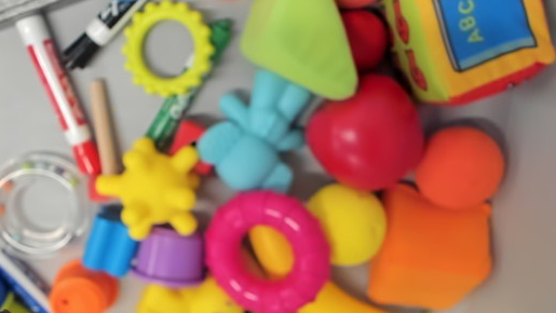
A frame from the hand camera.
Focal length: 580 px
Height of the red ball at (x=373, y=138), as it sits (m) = 0.063
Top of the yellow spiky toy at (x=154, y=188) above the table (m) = 0.065
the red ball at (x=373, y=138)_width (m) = 0.068
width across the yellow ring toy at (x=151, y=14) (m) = 0.059
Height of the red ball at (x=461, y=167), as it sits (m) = 0.047
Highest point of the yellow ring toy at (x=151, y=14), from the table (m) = 0.027
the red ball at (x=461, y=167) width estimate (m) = 0.052
